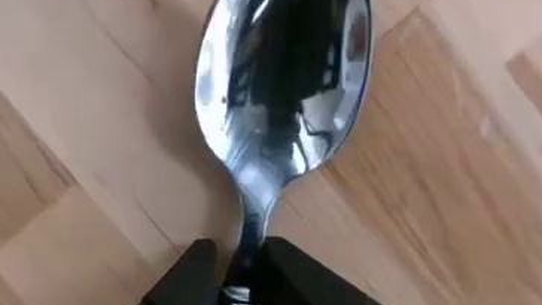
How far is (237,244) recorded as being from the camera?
105mm

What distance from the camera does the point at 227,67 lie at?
92 millimetres

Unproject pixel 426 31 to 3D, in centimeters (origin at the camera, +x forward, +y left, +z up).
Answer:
(10.6, -3.1, 2.5)

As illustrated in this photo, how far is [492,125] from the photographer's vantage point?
4.31 inches

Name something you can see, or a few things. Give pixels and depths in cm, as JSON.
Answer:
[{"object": "purple-handled spoon", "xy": [282, 21], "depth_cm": 9.2}]

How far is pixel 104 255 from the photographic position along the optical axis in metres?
0.10

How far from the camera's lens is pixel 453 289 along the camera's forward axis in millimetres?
113

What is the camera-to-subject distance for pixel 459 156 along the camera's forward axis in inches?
4.31

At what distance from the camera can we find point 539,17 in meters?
0.11

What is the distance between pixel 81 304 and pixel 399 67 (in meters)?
0.09

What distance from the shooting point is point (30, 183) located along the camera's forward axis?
99 millimetres

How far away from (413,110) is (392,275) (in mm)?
36

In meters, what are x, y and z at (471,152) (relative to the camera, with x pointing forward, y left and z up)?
(0.110, -0.042, 0.000)

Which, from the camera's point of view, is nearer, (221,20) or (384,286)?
(221,20)

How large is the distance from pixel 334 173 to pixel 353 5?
0.03 metres

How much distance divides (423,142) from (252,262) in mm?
44
